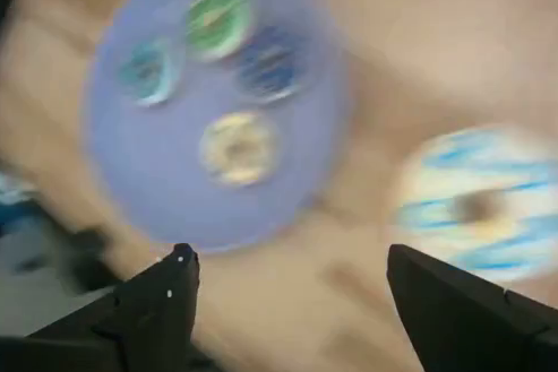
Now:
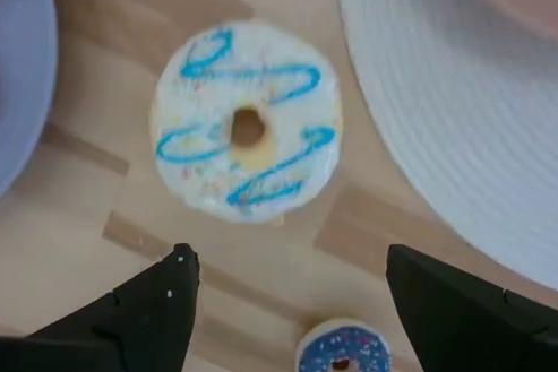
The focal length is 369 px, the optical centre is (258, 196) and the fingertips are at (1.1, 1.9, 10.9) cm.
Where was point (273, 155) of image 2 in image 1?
[502, 233]
